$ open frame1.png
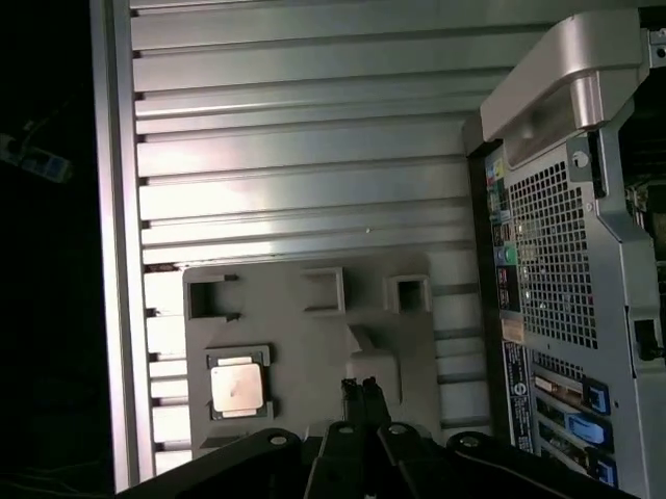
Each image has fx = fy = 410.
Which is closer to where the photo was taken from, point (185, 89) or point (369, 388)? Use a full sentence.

Looking at point (185, 89) and point (369, 388), the camera sits closer to point (369, 388).

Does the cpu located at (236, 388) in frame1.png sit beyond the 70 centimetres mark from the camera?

no

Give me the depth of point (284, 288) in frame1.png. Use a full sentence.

The camera sees point (284, 288) in frame1.png at a depth of 36.3 centimetres.

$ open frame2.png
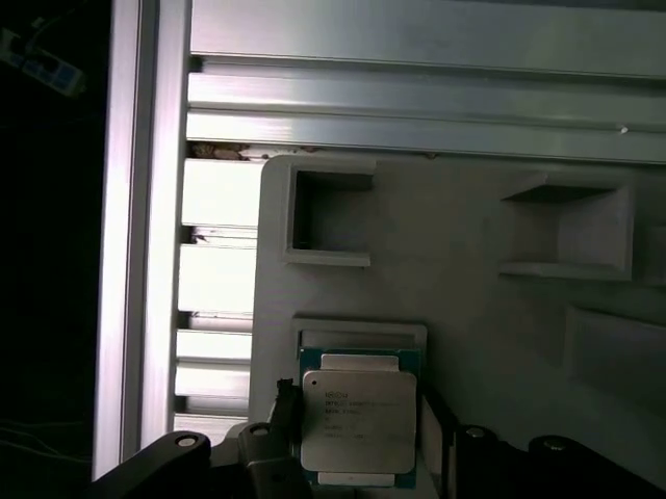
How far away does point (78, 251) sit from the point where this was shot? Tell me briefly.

Point (78, 251) lies at roughly 100.5 centimetres from the camera.

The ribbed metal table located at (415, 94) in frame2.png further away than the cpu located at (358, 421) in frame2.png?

yes

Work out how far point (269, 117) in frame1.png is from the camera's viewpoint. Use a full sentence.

From where the picture was taken, point (269, 117) in frame1.png is about 37.6 centimetres away.

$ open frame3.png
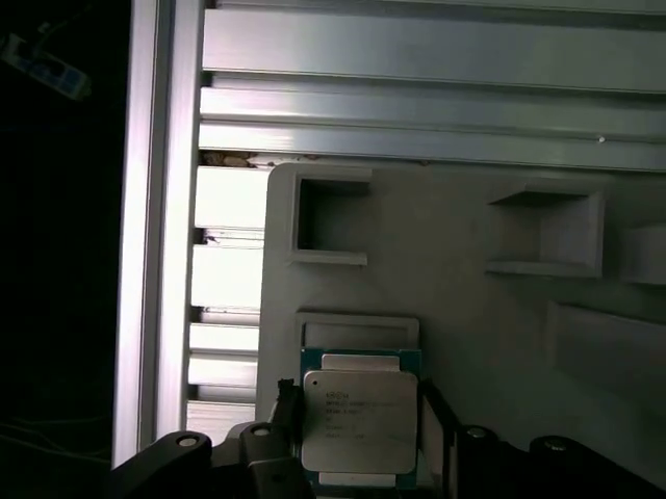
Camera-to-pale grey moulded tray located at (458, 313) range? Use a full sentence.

In camera coordinates, the pale grey moulded tray located at (458, 313) has a depth of 20.1 centimetres.

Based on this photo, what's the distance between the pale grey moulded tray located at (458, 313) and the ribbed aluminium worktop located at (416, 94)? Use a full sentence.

The direct distance between the pale grey moulded tray located at (458, 313) and the ribbed aluminium worktop located at (416, 94) works out to 11.2 centimetres.

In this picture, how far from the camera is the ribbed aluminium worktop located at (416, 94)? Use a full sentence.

Measured from the camera, the ribbed aluminium worktop located at (416, 94) is 20.8 centimetres away.

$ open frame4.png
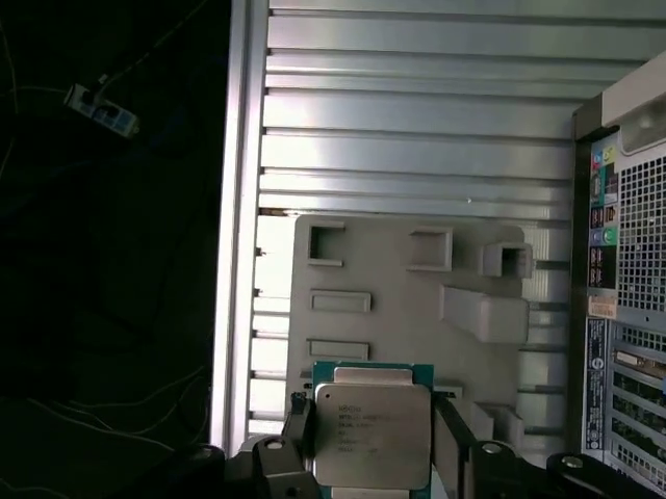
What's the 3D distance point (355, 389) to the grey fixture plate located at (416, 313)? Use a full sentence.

The straight-line distance between point (355, 389) and the grey fixture plate located at (416, 313) is 25.1 centimetres.

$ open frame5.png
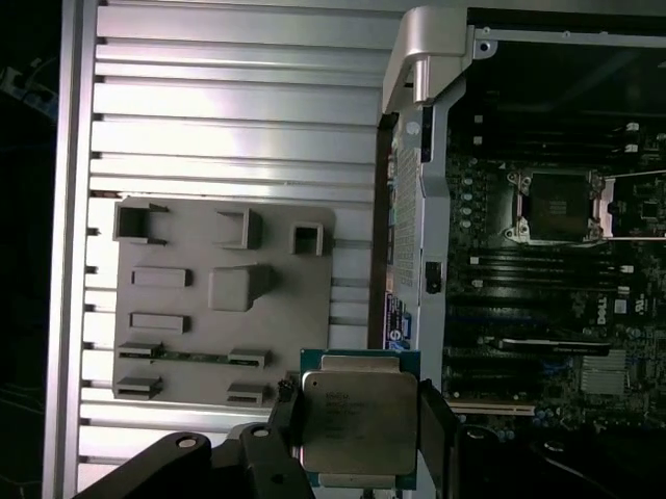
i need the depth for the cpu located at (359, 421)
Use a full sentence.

The cpu located at (359, 421) lies at roughly 15.0 centimetres from the camera.

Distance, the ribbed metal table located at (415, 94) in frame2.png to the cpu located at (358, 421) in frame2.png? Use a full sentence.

The ribbed metal table located at (415, 94) in frame2.png and the cpu located at (358, 421) in frame2.png are 14.5 centimetres apart.

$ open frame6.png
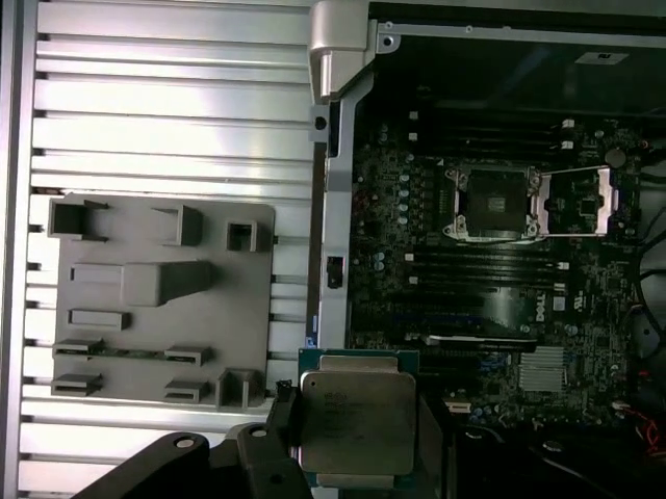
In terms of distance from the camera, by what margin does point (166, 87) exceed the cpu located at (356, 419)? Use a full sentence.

The difference in camera distance, point (166, 87) minus the cpu located at (356, 419), is 27.3 centimetres.

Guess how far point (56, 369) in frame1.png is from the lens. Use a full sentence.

In camera coordinates, point (56, 369) in frame1.png has a depth of 116.9 centimetres.

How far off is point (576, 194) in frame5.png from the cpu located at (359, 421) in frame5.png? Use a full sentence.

The distance from the cpu located at (359, 421) in frame5.png to point (576, 194) in frame5.png is 36.1 centimetres.

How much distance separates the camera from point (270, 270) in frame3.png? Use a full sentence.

From the look of it, point (270, 270) in frame3.png is 20.2 centimetres from the camera.

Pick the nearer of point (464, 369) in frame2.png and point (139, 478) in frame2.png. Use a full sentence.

Point (464, 369) in frame2.png and point (139, 478) in frame2.png differ in depth, and the closer of them is point (139, 478) in frame2.png.

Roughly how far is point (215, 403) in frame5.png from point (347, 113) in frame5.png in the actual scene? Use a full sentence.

The direct distance between point (215, 403) in frame5.png and point (347, 113) in frame5.png works out to 32.6 centimetres.

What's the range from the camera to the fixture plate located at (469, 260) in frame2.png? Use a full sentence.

The estimated depth of the fixture plate located at (469, 260) in frame2.png from the camera is 18.4 centimetres.

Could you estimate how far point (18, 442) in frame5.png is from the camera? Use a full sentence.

The estimated depth of point (18, 442) in frame5.png from the camera is 128.3 centimetres.

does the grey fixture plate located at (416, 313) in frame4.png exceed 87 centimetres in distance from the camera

no

